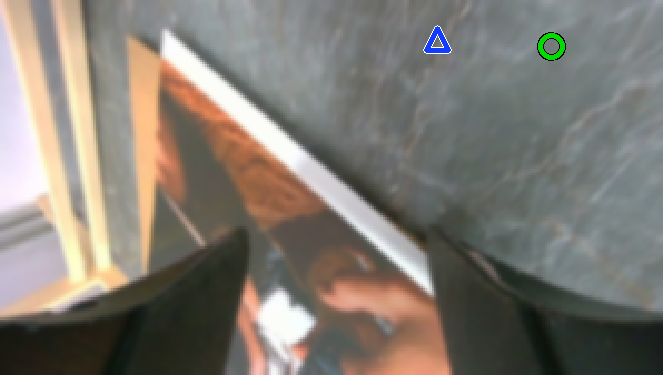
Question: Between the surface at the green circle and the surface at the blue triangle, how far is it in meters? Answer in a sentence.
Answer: The distance is about 0.035 m.

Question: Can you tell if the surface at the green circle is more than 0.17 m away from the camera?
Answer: No.

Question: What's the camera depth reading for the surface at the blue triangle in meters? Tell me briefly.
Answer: Estimated at 0.119 m.

